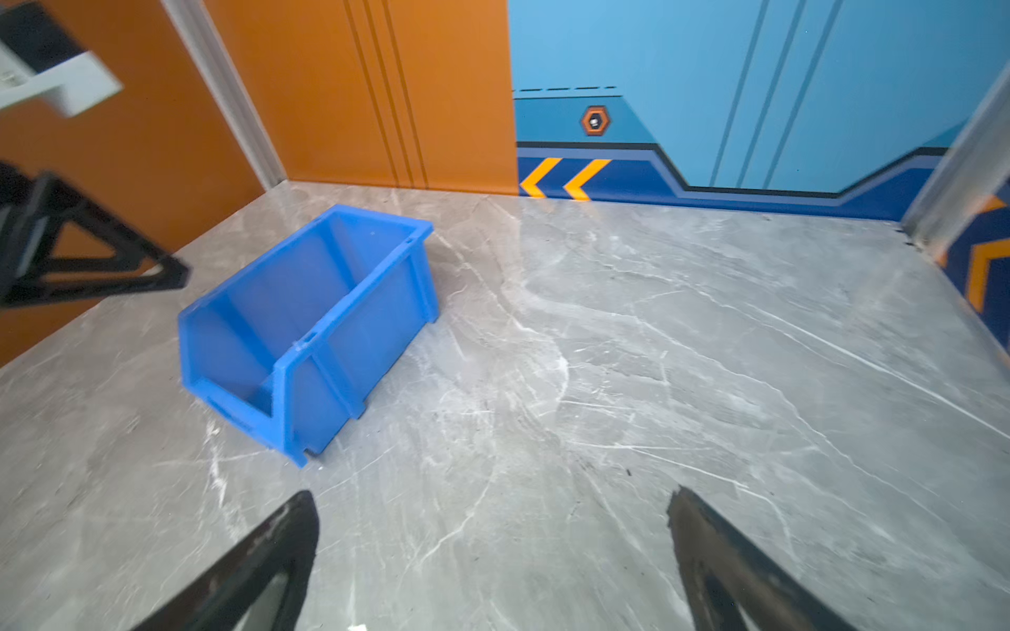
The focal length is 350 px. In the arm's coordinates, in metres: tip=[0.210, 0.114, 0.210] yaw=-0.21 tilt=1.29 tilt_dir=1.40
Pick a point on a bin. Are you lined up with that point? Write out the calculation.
Bin: pixel (351, 337)
Going straight down, the gripper lands at: (529, 627)
Gap right in the picture ≈ -0.145 m
Gap up in the picture ≈ 0.186 m
Picture right, in the arm's axes = (cos(yaw), sin(yaw)) = (cos(-0.21), sin(-0.21)) = (0.978, -0.208)
Picture up, in the arm's axes = (-sin(yaw), cos(yaw)) = (0.208, 0.978)
Move = gap right * picture right + gap up * picture up = -0.145 * (0.978, -0.208) + 0.186 * (0.208, 0.978) = (-0.103, 0.212) m
Target = tip + move = (0.210, 0.114) + (-0.103, 0.212) = (0.107, 0.326) m
Distance to move = sqrt((-0.103)^2 + 0.212^2) = 0.236 m
Lined up (within 0.02 m)? 0.236 >= 0.02, so no
